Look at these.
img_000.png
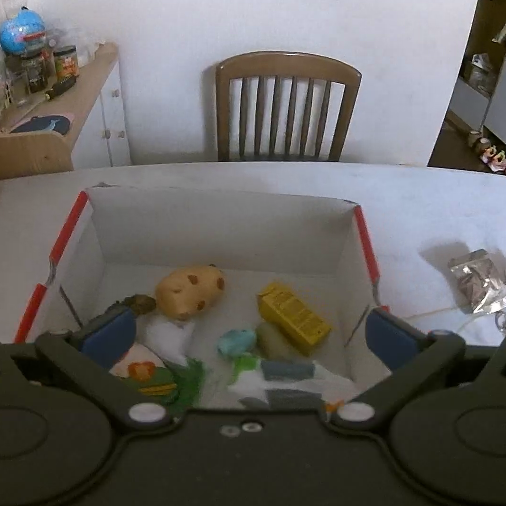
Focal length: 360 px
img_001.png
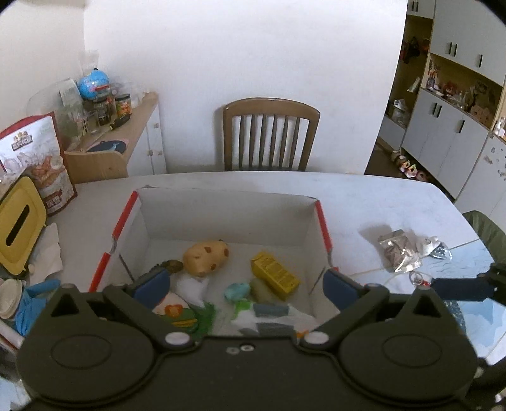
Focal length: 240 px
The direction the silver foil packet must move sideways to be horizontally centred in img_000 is left.
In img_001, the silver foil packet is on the right.
